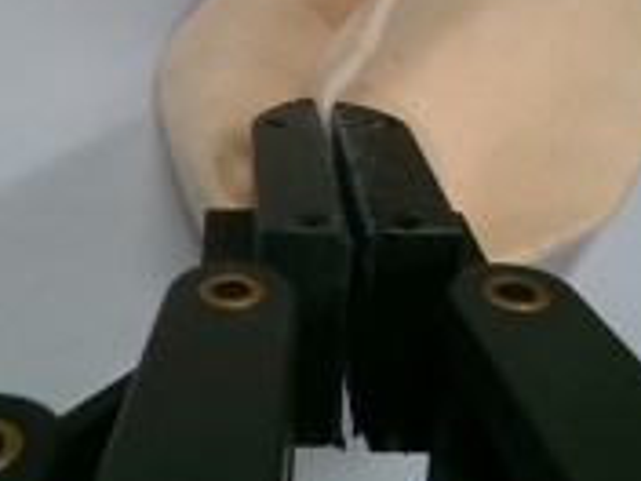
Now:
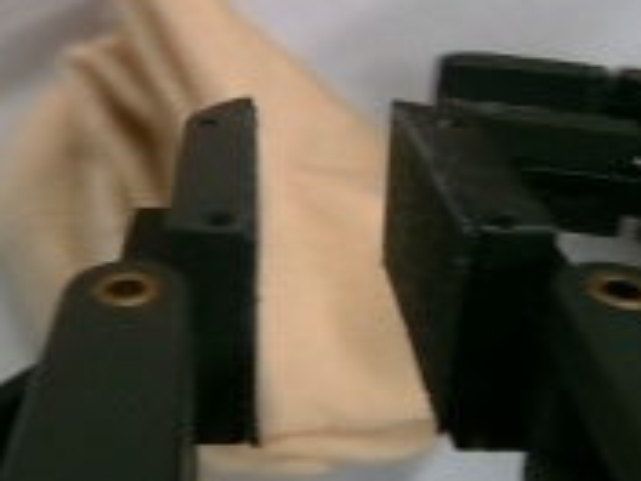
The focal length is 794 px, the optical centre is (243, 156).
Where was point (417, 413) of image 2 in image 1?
out of view
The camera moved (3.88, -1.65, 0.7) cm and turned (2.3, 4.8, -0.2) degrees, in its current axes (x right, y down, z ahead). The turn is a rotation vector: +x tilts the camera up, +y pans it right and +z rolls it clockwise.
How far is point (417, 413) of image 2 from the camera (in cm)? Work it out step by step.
Match in image 1: out of view, so can't triangulate
Estimated depth: about 14.9 cm
